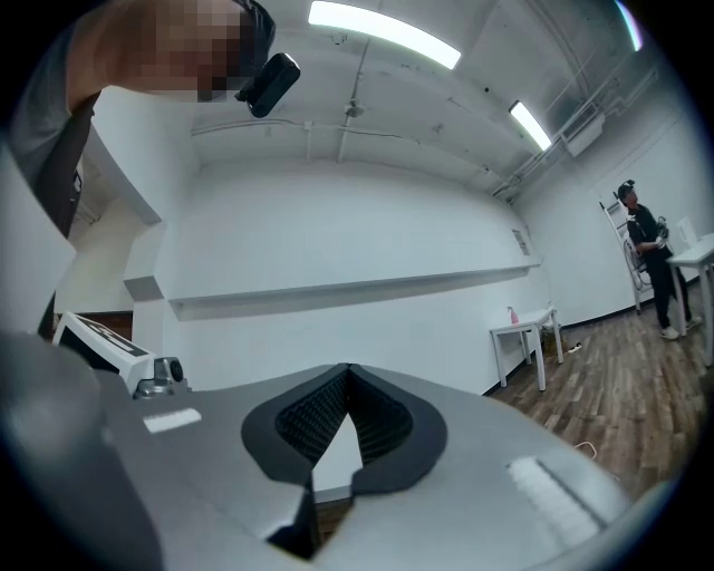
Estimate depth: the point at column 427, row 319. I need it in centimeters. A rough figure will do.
156 cm
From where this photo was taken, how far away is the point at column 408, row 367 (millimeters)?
1357 mm
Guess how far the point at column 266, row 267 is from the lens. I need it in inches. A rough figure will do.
47 in
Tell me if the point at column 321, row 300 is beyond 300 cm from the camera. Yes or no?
no
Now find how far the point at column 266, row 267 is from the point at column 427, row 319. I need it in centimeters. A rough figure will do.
152 cm
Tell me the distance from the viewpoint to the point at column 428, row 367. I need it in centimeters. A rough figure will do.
140 cm
